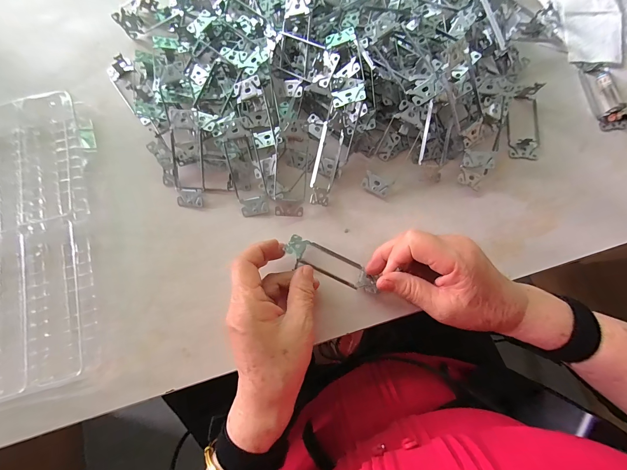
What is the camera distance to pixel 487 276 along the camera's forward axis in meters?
0.250

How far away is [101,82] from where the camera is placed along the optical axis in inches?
15.14

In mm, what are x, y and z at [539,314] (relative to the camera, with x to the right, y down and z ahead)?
(197, 69, 250)

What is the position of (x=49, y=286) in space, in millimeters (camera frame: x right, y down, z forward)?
(-297, 58, 323)

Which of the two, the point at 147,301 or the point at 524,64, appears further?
the point at 524,64

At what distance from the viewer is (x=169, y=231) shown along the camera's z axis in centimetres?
33.5

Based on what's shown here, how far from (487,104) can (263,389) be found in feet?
1.244

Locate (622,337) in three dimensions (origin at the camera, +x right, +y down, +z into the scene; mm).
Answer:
(261, 87, 242)

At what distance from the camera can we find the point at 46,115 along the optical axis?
35.9cm

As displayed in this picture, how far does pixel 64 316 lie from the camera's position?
0.321 metres

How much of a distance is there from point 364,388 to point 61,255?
39.6 centimetres

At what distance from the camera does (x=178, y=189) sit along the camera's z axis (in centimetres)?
34.0

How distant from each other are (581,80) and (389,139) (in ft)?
0.888

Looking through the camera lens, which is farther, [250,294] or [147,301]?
[147,301]

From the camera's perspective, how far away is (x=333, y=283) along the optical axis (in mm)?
314

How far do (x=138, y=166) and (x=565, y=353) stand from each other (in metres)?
0.492

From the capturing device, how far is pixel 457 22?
12.59 inches

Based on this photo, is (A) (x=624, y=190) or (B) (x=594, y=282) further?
(B) (x=594, y=282)

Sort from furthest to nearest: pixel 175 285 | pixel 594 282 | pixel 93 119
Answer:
pixel 594 282
pixel 93 119
pixel 175 285

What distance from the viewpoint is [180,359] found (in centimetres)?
30.4

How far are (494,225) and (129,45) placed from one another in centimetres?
53.5

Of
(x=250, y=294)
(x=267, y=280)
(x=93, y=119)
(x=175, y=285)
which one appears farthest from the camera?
(x=93, y=119)

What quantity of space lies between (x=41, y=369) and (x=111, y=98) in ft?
1.082
